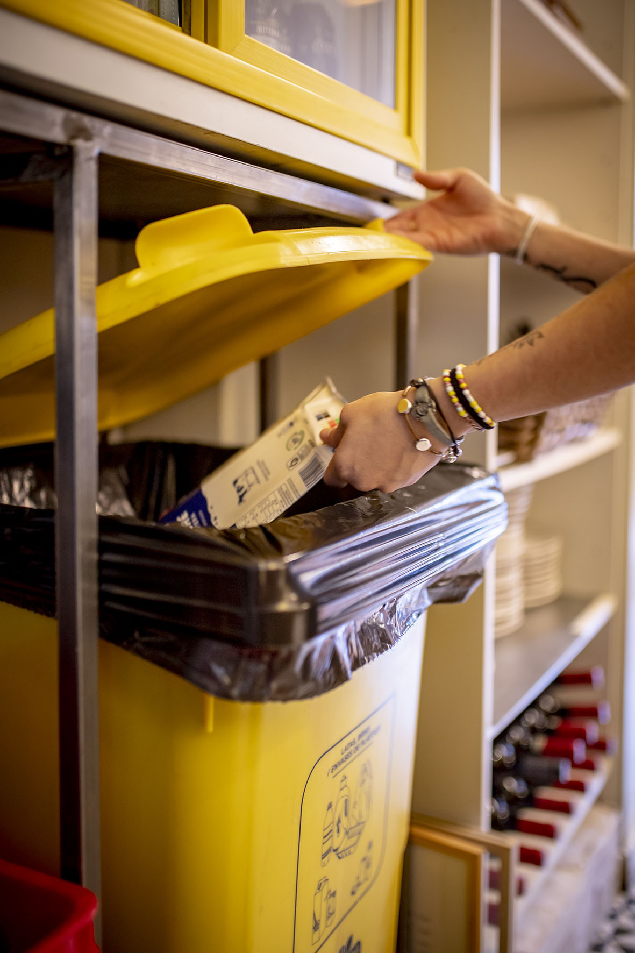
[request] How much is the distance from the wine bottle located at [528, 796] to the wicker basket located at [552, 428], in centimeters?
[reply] 76
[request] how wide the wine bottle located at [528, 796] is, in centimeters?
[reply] 7
